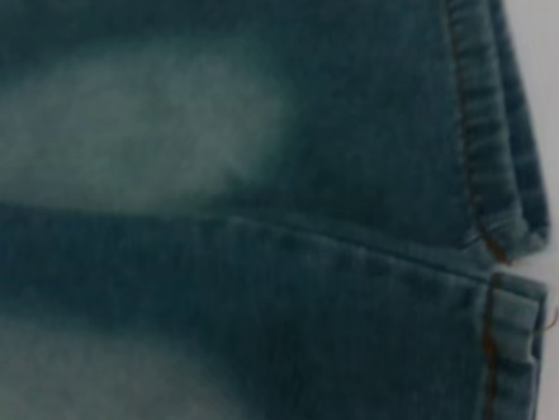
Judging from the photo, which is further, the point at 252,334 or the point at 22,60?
the point at 22,60

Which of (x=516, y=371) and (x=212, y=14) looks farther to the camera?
(x=212, y=14)

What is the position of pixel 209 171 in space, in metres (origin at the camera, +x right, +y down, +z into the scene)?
(-0.030, -0.016, 0.324)

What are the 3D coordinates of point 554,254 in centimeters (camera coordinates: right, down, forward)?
(9.7, 1.6, 27.8)

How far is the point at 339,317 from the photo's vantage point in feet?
0.912

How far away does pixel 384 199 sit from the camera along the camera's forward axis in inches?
11.78

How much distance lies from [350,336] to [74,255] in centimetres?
11.2

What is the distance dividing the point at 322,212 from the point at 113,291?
87 millimetres

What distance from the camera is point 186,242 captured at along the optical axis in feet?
0.958

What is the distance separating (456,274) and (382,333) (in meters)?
0.034

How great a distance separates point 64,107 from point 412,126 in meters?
0.163

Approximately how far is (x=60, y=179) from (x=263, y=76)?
102 millimetres

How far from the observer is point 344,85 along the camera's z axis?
327mm

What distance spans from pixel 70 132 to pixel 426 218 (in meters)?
0.168

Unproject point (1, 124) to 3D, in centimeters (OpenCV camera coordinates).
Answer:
(-13.2, -4.0, 36.2)

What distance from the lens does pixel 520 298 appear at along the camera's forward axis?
0.270m

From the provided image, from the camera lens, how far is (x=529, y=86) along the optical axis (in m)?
0.309

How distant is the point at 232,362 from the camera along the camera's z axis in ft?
0.934

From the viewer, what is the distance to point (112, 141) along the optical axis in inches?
13.52

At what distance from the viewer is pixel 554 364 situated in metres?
0.263

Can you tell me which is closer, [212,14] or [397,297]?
[397,297]
